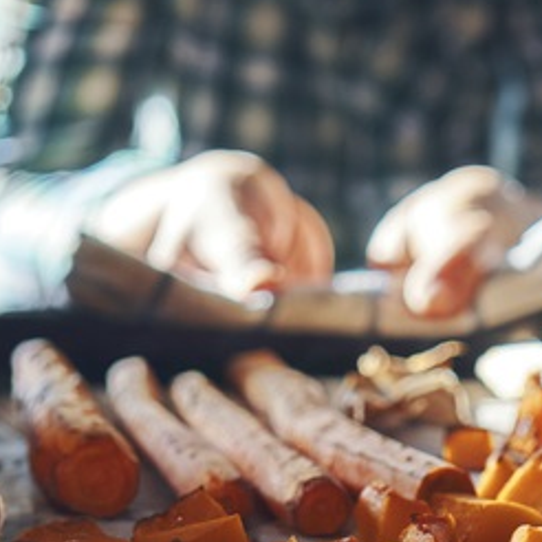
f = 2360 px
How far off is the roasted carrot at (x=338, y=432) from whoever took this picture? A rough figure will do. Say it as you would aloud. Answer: eighty-three centimetres
